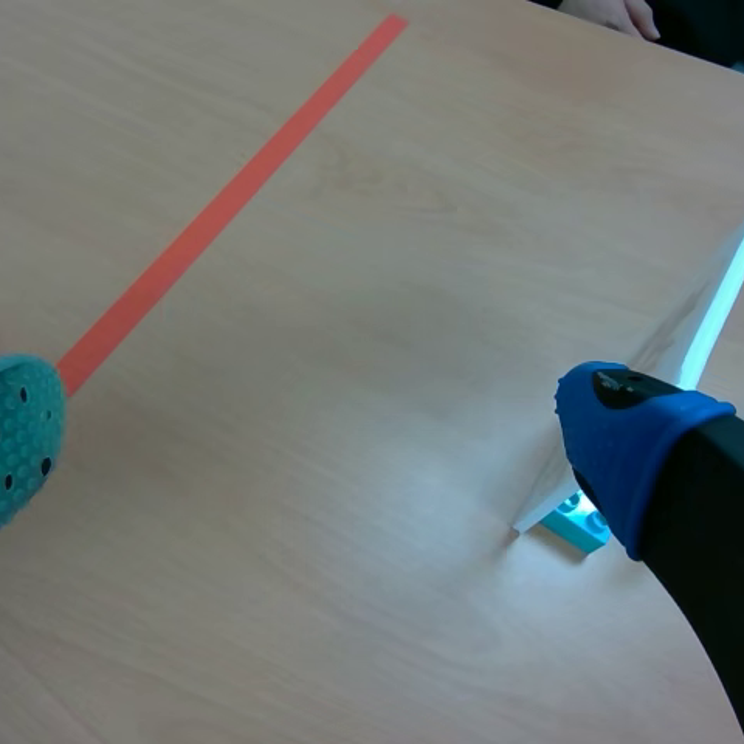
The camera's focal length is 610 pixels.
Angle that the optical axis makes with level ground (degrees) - 60 deg
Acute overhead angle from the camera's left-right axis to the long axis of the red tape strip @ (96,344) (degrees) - 63 deg
